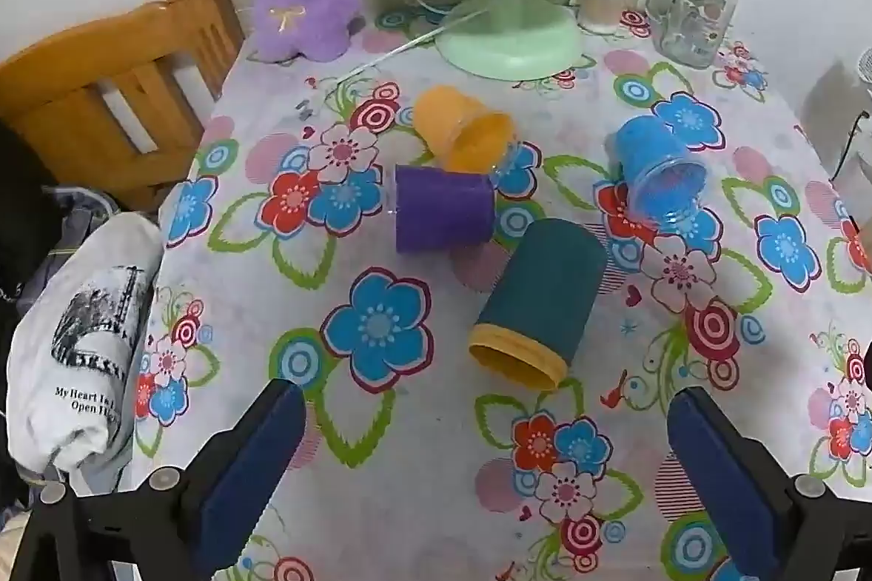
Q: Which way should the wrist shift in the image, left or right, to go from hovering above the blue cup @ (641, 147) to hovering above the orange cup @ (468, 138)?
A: Left.
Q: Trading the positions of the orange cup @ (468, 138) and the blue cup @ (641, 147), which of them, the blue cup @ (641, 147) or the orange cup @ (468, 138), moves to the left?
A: The blue cup.
